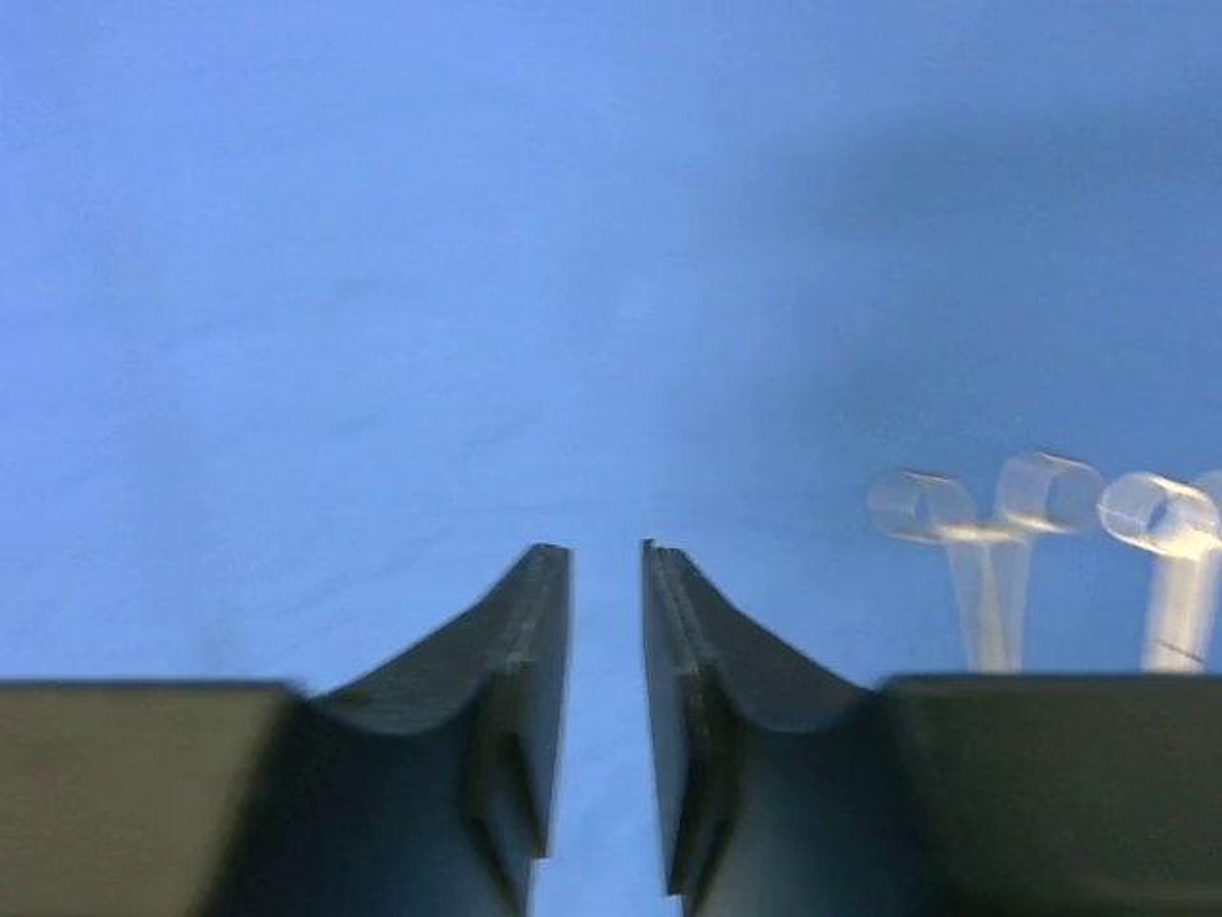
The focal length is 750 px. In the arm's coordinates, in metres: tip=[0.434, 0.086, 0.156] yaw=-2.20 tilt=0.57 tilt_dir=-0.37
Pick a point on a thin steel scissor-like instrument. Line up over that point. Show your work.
Thin steel scissor-like instrument: at (986, 549)
Where the gripper would land: (660, 387)
Offset right in the image ≈ 0.127 m
Offset up in the image ≈ -0.059 m
Image right, in the arm's axes = (cos(yaw), sin(yaw)) = (cos(-2.20), sin(-2.20)) = (-0.589, -0.808)
Image up, in the arm's axes = (-sin(yaw), cos(yaw)) = (0.808, -0.589)
Move = offset right × image right + offset up × image up = 0.127 × (-0.589, -0.808) + (-0.059) × (0.808, -0.589) = (-0.122, -0.068) m
Target = tip + move = (0.434, 0.086) + (-0.122, -0.068) = (0.312, 0.018) m
Length of the move = √((-0.122)² + (-0.068)²) = 0.140 m
Already lined up (within 0.02 m)? 0.140 ≥ 0.02, so no
